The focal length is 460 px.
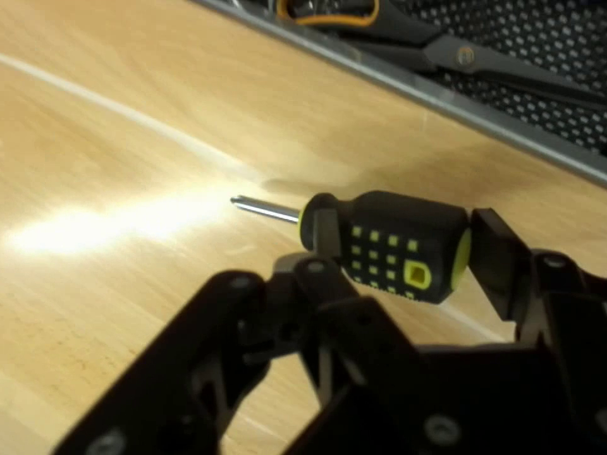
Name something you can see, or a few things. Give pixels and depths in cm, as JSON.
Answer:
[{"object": "screwdriver", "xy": [398, 253], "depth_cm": 14.5}]

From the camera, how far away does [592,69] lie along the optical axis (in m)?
0.25

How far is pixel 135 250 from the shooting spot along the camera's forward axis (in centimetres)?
25.8

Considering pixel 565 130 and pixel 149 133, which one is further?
pixel 565 130

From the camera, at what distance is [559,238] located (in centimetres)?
16.4

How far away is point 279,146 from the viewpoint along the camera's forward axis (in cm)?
20.0

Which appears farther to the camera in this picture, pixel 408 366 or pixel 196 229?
pixel 196 229

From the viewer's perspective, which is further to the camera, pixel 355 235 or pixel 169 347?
pixel 355 235

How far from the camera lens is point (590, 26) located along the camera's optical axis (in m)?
0.24

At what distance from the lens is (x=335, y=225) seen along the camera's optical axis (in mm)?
152

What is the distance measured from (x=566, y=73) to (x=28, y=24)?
0.28 meters

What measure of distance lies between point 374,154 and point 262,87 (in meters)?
0.06

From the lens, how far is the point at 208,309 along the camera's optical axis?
0.10 metres

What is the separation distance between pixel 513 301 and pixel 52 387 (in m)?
0.33

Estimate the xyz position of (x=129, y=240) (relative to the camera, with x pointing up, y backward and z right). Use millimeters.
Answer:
(-7, -257, -93)

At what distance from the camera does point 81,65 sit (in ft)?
0.76

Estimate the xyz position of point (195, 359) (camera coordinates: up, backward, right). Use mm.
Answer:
(-26, -91, -21)

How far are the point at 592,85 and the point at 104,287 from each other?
0.30m
